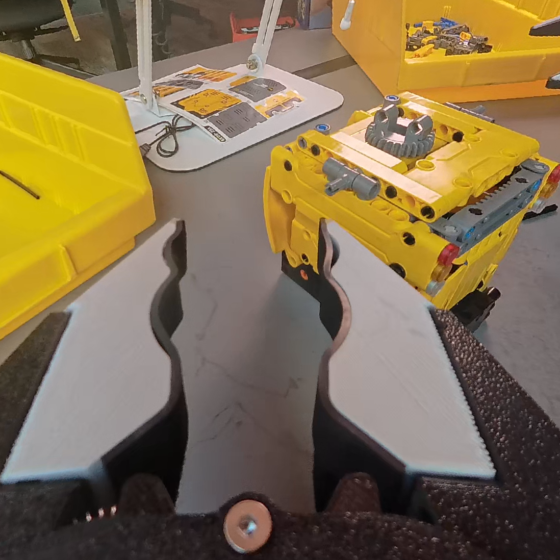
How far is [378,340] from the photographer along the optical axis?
87 mm

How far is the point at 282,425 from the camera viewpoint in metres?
0.197

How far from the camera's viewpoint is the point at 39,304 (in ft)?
0.751

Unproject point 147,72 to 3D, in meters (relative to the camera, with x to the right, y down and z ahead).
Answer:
(-0.124, -0.191, 0.367)

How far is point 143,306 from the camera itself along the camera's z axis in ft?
0.306

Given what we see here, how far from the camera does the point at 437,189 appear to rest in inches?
5.91

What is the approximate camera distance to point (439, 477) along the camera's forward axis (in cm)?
6.5

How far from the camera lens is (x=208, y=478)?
0.592 feet

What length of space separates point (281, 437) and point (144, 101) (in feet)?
1.152

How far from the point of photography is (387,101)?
200 mm

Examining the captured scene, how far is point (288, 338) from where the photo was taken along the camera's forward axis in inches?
9.12

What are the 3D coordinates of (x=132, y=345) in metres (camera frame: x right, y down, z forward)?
(-0.031, 0.014, 0.083)

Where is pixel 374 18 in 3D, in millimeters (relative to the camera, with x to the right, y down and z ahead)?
(98, -275, 428)

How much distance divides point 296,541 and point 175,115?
41.4 cm
